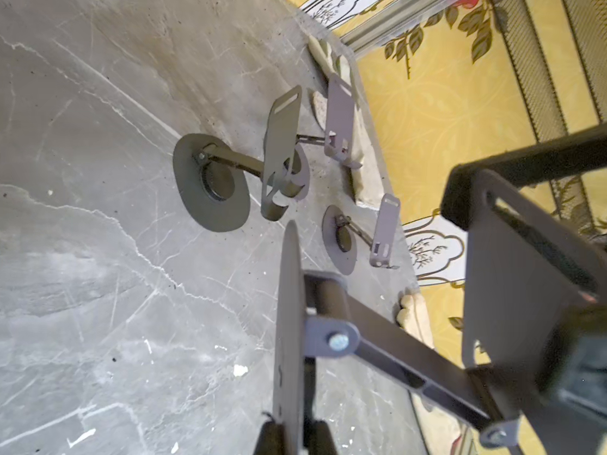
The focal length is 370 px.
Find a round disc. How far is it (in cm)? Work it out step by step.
Position in the image: (218, 213)
Endpoints: (197, 133), (225, 231)
Size in the image = sqrt((225 - 197)^2 + (231 - 133)^2) = 102 px
Actual size: about 8.2 cm
Depth = focal length * actual size / size in the image = 370 * 8.2 / 102 = 29.7 cm
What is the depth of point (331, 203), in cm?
48.1
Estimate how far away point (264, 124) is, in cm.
39.9
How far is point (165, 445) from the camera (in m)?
0.22
